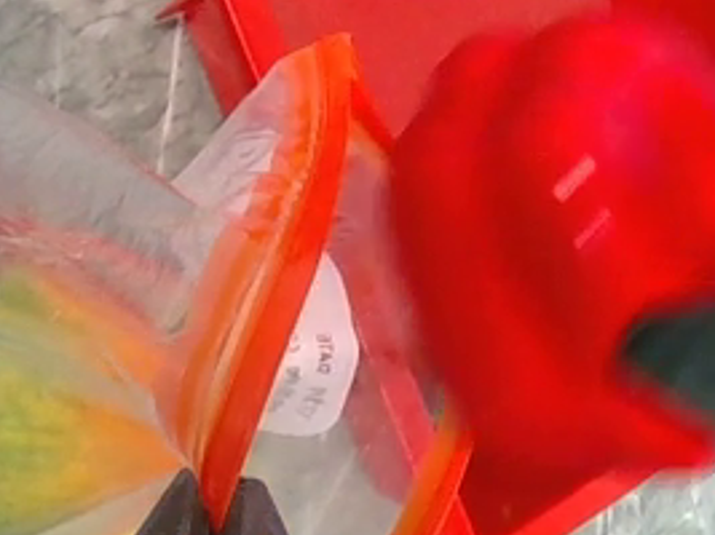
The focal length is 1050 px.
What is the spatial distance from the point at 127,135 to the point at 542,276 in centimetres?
22.4

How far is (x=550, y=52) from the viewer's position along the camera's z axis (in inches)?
7.38

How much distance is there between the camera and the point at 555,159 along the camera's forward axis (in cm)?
17.7

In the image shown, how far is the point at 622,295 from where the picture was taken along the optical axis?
0.18m

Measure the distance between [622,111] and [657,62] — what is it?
0.01m

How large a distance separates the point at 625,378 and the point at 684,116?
4.5 centimetres

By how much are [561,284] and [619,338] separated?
0.01 m

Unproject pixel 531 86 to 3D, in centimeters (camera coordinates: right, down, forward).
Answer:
(2.9, -3.0, 18.5)

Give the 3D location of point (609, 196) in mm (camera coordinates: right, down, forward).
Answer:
(41, -11, 177)

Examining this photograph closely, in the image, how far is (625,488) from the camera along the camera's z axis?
383mm

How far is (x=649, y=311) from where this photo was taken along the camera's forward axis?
18.0cm

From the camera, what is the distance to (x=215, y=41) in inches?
14.03

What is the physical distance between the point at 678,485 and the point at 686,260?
0.36 meters

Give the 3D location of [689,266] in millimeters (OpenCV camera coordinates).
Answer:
(55, 0, 181)

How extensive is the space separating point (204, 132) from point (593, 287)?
234mm

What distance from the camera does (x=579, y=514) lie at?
37.5 cm

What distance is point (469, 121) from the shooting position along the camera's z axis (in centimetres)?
19.6

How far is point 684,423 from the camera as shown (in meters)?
0.19
